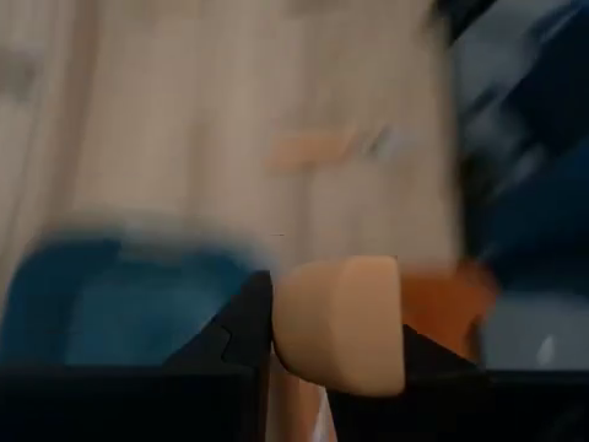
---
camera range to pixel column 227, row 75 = 18 in
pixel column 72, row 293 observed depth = 14 in
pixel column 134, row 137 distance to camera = 16 in
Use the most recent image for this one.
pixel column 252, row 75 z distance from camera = 19 in
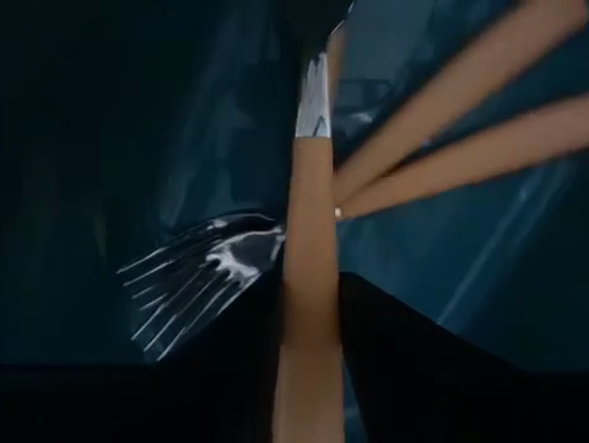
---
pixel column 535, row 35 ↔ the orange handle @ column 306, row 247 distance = 5 in
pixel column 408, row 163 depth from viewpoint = 6 in
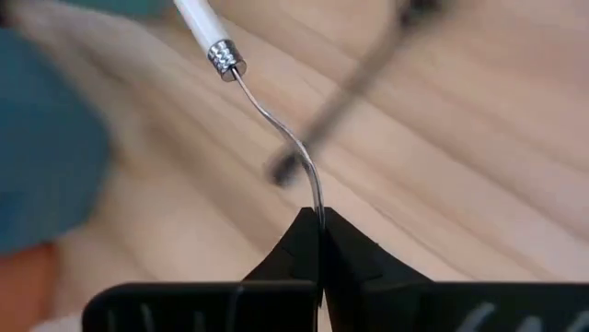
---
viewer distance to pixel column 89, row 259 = 14 in
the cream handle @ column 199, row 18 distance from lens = 4 in
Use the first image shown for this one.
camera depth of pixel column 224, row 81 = 18 in
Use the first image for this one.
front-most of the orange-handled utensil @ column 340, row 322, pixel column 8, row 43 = the orange-handled utensil @ column 340, row 322
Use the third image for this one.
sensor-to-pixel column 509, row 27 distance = 7 in
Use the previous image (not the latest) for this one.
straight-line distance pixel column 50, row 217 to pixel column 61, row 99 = 2 in
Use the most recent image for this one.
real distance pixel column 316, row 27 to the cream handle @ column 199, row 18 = 5 in
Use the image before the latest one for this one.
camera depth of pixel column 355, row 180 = 6 in
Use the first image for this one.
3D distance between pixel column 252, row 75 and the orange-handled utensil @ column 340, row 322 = 18 in
